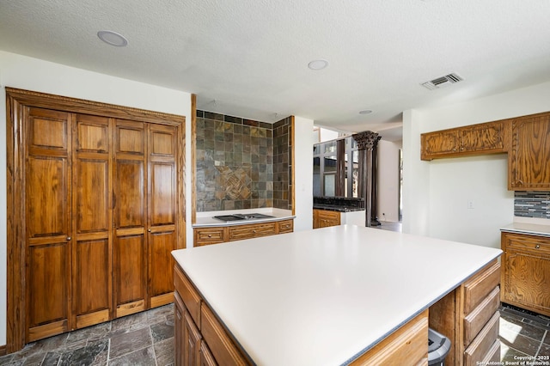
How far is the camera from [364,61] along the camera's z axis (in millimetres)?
2109

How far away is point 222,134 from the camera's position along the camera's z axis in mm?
3707

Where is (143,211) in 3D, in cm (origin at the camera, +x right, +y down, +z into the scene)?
(-142, 31, 254)

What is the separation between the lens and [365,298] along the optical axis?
87 centimetres

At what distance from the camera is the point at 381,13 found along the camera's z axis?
1.51 metres

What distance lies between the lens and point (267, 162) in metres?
4.20

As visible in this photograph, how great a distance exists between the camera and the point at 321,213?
4.63 m

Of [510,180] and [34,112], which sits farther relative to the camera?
[510,180]

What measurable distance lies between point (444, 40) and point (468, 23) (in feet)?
0.62

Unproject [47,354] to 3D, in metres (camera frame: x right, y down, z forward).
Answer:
(-1.84, 1.39, 1.91)

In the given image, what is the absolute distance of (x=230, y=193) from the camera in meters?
3.79

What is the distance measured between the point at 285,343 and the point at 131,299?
8.27 feet

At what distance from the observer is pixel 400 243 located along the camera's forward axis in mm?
1660

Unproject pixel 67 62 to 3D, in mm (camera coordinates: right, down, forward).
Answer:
(-1859, -1082, 2107)

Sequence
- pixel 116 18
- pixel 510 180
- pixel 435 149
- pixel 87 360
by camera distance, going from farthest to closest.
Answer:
pixel 435 149, pixel 510 180, pixel 87 360, pixel 116 18

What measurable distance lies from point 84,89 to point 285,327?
2760 millimetres

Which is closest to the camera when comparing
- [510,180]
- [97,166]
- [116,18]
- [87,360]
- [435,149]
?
[116,18]

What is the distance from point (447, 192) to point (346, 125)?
2.01m

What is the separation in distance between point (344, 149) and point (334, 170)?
2.36 feet

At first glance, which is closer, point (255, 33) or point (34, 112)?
point (255, 33)

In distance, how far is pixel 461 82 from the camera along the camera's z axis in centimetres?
252

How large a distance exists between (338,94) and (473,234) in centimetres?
266
